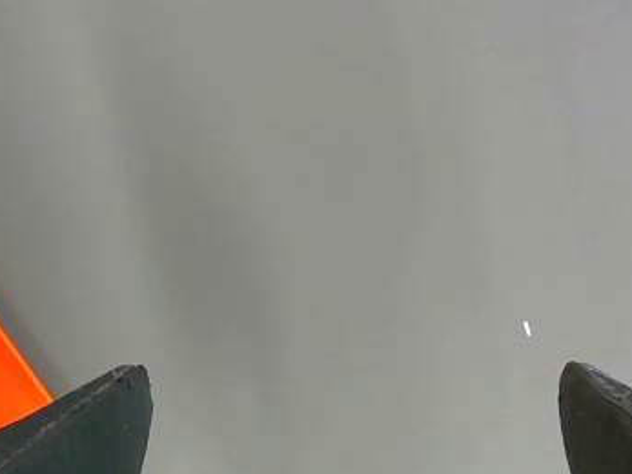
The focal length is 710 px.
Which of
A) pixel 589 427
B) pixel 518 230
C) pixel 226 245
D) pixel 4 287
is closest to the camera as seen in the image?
pixel 589 427

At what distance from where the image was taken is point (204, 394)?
0.990ft

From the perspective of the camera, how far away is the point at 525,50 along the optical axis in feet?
1.239

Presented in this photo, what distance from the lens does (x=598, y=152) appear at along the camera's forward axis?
15.44 inches

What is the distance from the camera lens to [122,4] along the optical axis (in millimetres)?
301

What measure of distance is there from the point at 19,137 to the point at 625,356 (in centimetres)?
32.7

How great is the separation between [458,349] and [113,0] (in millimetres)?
221

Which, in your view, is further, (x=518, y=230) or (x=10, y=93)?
(x=518, y=230)

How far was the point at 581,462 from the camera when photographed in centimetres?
12.9

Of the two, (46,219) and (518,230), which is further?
(518,230)

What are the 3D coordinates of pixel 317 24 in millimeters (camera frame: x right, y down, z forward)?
(1, -96, 333)

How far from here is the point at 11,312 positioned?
276 mm

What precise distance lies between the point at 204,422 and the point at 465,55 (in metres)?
0.219

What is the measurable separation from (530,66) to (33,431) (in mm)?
336

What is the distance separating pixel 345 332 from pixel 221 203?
3.21 inches

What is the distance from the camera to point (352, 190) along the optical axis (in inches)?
13.17

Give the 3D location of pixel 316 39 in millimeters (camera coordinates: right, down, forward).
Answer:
(0, -90, 332)

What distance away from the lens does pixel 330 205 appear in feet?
1.081

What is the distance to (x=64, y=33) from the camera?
0.957 ft

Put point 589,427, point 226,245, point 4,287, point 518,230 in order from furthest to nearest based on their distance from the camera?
point 518,230 → point 226,245 → point 4,287 → point 589,427

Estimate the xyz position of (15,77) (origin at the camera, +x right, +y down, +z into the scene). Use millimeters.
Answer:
(-116, -61, 284)

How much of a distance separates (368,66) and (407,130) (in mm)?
35

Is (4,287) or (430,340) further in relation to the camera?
(430,340)
